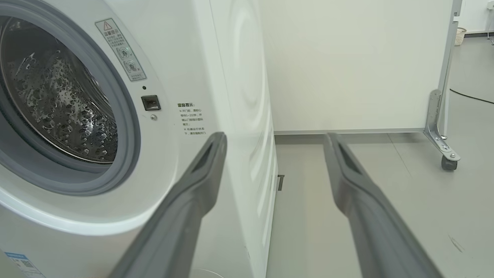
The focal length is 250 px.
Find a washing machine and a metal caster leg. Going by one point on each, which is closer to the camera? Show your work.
Washing machine: at (104, 63), depth: about 32.3 cm
Metal caster leg: at (450, 159), depth: about 81.1 cm
Compare the depths: 32.3 < 81.1
Closer: washing machine
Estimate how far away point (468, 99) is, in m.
1.315
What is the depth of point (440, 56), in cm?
82.9
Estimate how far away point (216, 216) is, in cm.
40.2
